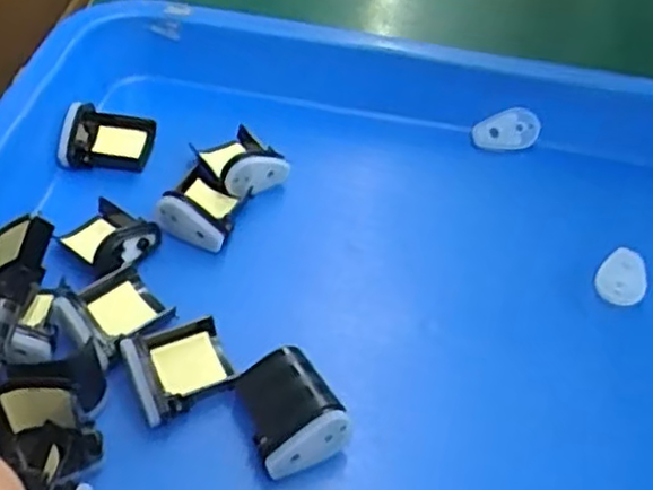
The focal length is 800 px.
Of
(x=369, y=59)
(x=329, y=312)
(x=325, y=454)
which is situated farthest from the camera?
(x=369, y=59)

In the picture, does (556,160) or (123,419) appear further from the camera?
(556,160)

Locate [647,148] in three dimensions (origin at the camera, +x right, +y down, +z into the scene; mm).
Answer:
(173, -52, 434)

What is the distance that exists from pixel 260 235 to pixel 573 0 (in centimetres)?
37.8

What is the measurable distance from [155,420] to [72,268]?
0.087 metres

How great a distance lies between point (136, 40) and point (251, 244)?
0.478 ft

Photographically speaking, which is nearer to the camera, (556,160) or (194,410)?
(194,410)

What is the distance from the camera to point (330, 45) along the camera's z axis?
17.24 inches

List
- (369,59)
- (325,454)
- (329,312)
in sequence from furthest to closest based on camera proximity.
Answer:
1. (369,59)
2. (329,312)
3. (325,454)

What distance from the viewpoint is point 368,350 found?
350 millimetres

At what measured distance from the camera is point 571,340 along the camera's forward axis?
36.3 cm

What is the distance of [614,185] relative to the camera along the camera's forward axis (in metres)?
0.426

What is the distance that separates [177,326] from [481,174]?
0.188m

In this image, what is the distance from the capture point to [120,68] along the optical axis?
442mm

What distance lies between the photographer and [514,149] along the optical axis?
446 mm

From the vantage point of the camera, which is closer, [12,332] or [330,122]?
[12,332]

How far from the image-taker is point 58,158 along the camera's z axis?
395mm

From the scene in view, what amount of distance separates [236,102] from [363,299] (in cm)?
15.4

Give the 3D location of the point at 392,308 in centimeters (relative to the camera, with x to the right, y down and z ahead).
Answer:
(3.0, 2.9, 36.4)

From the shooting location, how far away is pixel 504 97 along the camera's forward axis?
43.5 centimetres

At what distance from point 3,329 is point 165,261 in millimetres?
84

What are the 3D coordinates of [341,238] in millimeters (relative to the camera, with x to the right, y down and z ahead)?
(7, -3, 391)

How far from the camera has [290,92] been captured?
45.2cm
